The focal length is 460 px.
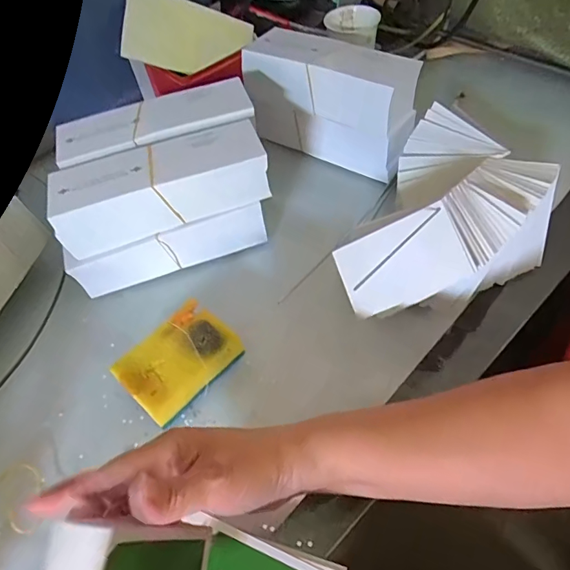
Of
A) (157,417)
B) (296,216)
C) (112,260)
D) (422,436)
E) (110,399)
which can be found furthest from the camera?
(296,216)

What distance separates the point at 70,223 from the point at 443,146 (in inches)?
14.93

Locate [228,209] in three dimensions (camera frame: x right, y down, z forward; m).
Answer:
(-0.057, -0.077, 0.463)

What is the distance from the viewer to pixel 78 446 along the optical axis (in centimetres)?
39.4

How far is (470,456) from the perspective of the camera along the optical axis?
28.1 cm

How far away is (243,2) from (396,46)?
25.3 centimetres

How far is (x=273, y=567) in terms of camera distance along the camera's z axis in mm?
321

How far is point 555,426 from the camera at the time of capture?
0.275 metres

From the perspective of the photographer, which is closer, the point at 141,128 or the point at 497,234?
the point at 497,234

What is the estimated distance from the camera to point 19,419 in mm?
413

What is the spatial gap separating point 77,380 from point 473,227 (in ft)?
1.250

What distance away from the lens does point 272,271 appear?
518 mm

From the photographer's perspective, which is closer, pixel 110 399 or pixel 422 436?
pixel 422 436

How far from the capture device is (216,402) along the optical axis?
0.415m

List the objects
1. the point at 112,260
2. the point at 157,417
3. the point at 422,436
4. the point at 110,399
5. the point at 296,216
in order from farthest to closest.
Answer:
the point at 296,216 > the point at 112,260 > the point at 110,399 > the point at 157,417 > the point at 422,436

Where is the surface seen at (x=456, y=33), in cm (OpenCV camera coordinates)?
(26.1, -38.2, 69.7)

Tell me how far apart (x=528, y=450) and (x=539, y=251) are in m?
0.226

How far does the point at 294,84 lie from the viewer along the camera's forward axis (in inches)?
20.89

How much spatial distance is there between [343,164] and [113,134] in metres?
0.268

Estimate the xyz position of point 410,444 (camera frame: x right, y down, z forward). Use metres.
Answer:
(0.077, 0.099, 0.284)

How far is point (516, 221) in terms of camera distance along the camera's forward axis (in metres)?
0.382

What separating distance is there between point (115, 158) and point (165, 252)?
0.335ft
